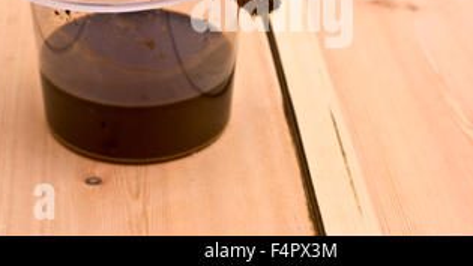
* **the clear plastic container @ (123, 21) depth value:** 56.8 cm.
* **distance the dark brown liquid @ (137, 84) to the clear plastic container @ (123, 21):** 3.5 cm.
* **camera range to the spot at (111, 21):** 56.7 cm.
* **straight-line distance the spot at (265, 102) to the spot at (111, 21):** 8.0 cm.
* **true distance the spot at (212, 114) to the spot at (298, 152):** 3.9 cm.
